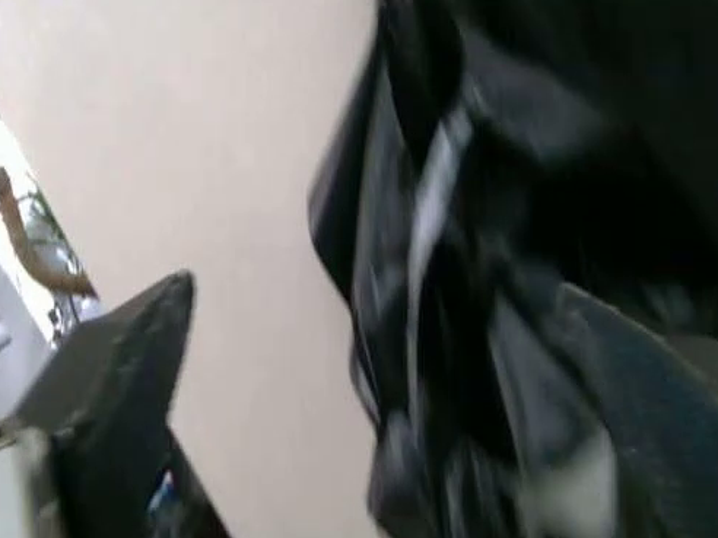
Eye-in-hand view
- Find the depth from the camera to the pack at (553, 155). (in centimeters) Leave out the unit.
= 30.7
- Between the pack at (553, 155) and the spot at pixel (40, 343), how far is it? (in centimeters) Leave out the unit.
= 125.1
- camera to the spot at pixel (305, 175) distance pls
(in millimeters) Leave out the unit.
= 440
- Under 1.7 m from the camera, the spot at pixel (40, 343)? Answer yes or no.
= Yes.
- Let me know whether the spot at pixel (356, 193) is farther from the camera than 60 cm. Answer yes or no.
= No.
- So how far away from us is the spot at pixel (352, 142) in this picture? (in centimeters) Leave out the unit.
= 36.7
